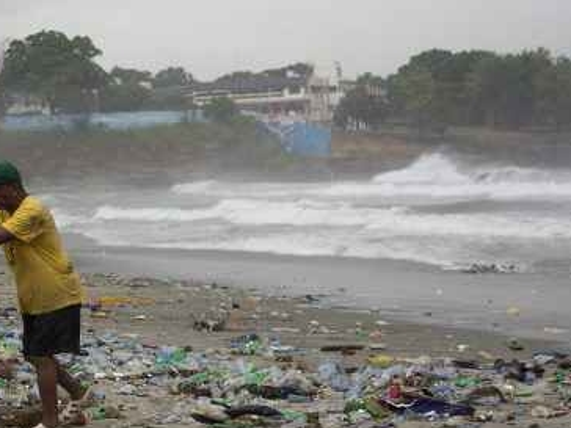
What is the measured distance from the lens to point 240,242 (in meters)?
26.1

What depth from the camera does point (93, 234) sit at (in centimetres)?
3077

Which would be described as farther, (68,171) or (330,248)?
(68,171)

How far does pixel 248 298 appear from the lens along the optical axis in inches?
613

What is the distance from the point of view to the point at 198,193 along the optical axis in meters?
62.6

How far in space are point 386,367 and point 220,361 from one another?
1457mm

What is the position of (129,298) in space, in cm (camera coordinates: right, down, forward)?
(-214, 116, 1507)

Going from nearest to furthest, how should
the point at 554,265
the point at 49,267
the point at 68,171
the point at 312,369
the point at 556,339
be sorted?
the point at 49,267 < the point at 312,369 < the point at 556,339 < the point at 554,265 < the point at 68,171

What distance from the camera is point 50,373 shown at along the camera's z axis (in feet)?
21.1

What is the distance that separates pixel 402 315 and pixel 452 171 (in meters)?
61.4

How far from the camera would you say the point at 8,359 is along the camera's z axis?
8.90 metres

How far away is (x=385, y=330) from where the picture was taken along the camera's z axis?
41.3ft

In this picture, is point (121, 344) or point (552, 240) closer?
point (121, 344)

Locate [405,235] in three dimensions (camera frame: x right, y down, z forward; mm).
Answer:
(2691, 492, 25357)

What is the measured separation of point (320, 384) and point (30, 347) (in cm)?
278

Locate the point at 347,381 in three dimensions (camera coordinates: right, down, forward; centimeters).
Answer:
(48, 130, 871)

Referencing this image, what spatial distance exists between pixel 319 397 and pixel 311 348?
9.88 feet

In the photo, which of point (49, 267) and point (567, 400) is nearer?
point (49, 267)

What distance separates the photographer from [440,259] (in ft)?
68.1

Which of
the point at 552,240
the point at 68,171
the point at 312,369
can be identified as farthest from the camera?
the point at 68,171

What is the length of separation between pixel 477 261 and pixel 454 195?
28.6 m

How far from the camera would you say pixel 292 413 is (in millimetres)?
7312

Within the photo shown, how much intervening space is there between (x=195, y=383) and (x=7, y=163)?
2.62 m
